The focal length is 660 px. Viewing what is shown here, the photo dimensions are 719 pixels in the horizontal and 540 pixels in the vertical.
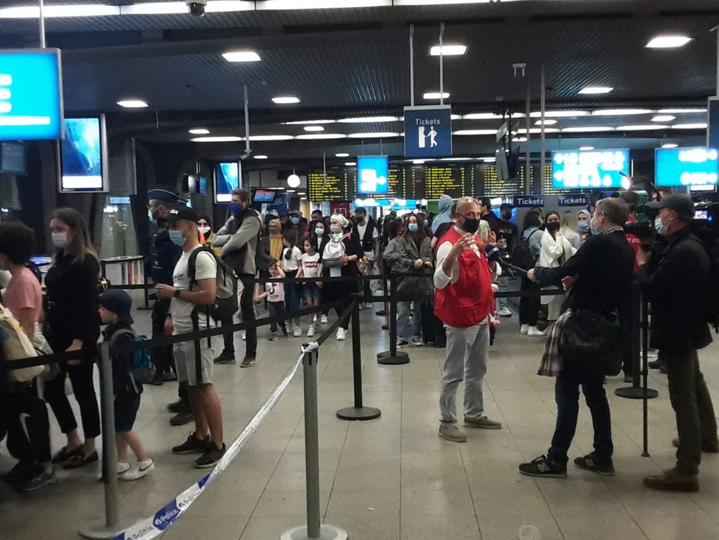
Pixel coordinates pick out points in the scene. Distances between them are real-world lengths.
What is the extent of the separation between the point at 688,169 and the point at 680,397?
13.6m

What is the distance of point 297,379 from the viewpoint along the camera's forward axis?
7088mm

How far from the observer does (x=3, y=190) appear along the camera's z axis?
13.2 meters

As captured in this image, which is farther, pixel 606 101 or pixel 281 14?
pixel 606 101

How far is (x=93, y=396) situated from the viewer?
4519 mm

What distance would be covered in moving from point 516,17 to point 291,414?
5739 mm

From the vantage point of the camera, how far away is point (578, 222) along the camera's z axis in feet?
29.2

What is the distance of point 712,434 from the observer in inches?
179

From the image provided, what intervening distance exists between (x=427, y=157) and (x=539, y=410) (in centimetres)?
546

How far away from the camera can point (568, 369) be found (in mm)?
4073

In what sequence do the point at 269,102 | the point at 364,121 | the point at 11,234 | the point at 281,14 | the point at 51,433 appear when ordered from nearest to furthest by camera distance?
1. the point at 11,234
2. the point at 51,433
3. the point at 281,14
4. the point at 269,102
5. the point at 364,121

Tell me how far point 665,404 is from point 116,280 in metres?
11.8

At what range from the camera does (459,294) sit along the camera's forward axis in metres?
4.81

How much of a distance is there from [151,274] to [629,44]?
7.53 meters

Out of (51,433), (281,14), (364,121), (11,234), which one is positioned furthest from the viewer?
(364,121)

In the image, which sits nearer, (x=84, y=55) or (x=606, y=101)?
(x=84, y=55)

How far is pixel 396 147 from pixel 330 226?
12.5m

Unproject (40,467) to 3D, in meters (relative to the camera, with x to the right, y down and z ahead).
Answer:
(-2.06, 1.27, 4.24)

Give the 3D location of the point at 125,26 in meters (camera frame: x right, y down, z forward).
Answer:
(-3.00, -3.11, 8.44)

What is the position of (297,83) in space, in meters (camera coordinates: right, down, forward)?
(-1.13, -3.41, 12.03)

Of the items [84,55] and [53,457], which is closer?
[53,457]

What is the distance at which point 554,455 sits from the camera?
4.17 meters

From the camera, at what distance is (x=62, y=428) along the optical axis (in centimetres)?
463
